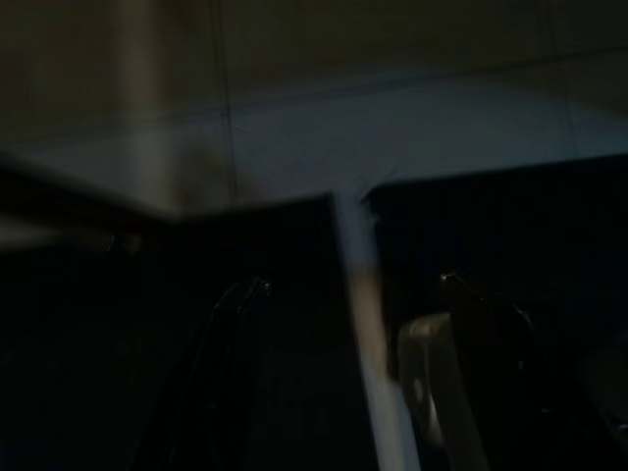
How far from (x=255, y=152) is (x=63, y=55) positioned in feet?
1.639

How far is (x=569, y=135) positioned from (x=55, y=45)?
3.401ft

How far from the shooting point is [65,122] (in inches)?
31.93

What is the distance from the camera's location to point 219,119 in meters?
0.720

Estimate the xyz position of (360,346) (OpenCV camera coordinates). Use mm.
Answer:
(67, 174, 620)

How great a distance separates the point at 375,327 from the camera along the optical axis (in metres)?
0.621

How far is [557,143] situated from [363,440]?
613 millimetres

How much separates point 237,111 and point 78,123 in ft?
1.149

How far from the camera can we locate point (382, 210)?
0.650 meters

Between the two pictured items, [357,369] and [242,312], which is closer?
[242,312]

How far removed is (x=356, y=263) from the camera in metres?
0.642

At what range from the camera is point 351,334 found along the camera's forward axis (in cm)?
62.3

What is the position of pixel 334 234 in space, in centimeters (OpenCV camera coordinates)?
(2.7, -0.1, 65.4)

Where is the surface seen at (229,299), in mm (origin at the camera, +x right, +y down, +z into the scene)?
(-20, 15, 90)

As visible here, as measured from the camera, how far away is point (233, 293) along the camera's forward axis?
94 millimetres

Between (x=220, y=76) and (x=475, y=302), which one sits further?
(x=220, y=76)

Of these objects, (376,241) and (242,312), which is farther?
(376,241)

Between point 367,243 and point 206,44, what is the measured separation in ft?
1.603

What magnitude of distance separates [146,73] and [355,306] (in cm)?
60.1

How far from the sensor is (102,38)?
32.10 inches

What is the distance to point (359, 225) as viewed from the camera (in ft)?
2.140
